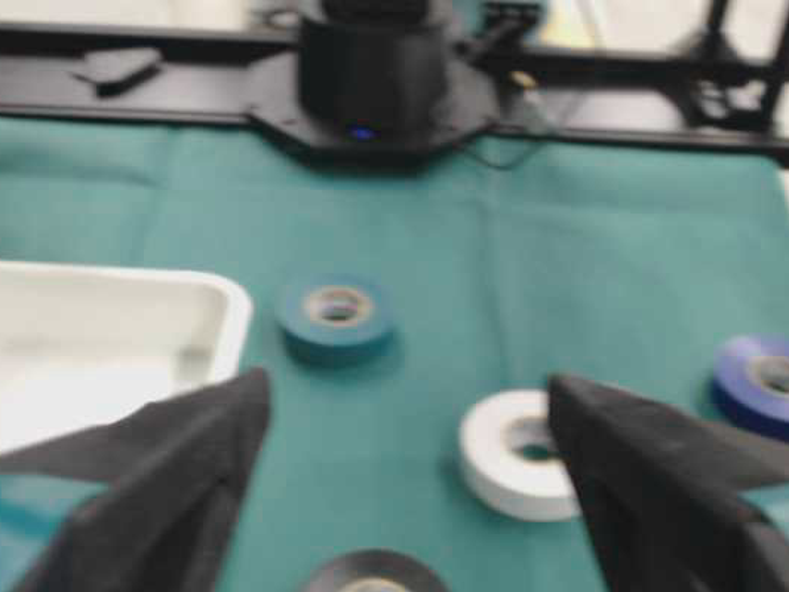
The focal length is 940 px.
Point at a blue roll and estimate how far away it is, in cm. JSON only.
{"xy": [334, 318], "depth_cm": 57.1}
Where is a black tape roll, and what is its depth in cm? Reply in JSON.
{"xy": [372, 579], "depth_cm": 41.4}
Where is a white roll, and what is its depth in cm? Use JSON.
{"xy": [515, 471], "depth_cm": 46.9}
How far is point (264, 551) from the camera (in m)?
0.444
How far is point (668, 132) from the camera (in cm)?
80.1
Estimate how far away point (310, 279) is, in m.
0.584
